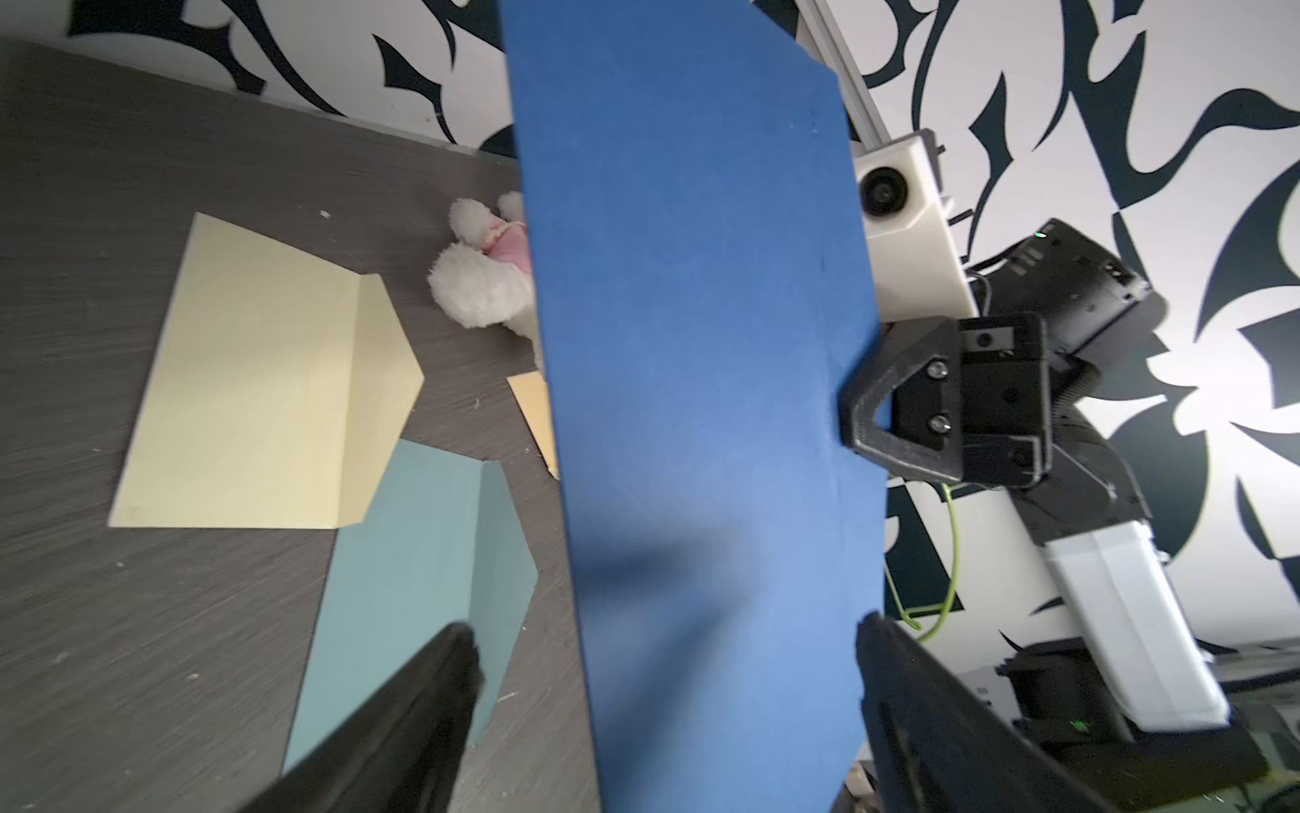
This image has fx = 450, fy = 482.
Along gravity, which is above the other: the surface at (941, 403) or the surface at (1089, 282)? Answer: the surface at (1089, 282)
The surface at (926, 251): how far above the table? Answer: 40.5 centimetres
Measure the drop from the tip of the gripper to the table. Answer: 32.2 centimetres
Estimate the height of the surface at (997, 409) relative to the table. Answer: 40.3 centimetres
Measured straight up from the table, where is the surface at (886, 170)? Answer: 40.4 centimetres
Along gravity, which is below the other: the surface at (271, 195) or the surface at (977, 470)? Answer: the surface at (271, 195)
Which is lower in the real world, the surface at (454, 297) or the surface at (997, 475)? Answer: the surface at (454, 297)
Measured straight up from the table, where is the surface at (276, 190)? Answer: 0.0 centimetres
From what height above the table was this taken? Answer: 38.8 centimetres
